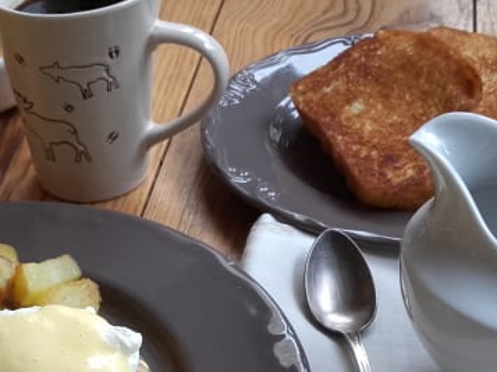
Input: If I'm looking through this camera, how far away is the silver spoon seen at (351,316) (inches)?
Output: 22.3 in
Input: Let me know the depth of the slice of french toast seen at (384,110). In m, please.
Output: 0.665 m
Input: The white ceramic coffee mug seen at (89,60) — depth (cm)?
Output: 60.1 cm
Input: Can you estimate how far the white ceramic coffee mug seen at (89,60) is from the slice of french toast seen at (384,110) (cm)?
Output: 15.3 cm
